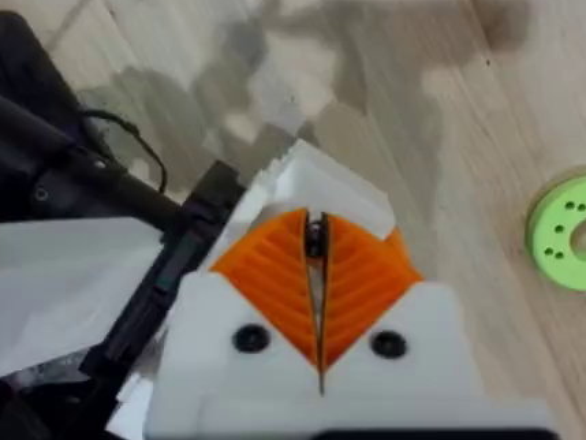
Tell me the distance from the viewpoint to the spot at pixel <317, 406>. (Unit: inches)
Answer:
4.3 in
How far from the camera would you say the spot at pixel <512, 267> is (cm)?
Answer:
39.3 cm
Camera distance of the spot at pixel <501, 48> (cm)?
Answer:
34.0 cm
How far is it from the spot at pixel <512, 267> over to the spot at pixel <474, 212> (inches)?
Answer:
2.2 in
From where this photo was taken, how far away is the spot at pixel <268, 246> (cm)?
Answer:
17.6 cm
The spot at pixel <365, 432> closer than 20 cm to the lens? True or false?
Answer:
true
